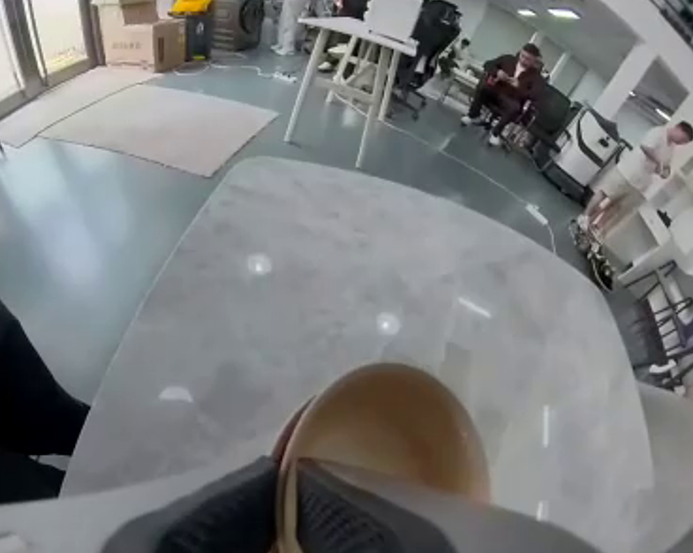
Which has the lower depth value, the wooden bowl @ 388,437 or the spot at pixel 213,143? the wooden bowl @ 388,437
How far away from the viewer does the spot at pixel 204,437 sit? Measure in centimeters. 13.7 centimeters
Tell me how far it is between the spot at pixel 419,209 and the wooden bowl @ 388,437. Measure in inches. 11.0 inches
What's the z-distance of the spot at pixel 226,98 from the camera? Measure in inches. 79.5 inches
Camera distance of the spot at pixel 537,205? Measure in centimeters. 270.5 centimeters
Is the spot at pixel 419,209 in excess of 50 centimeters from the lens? no
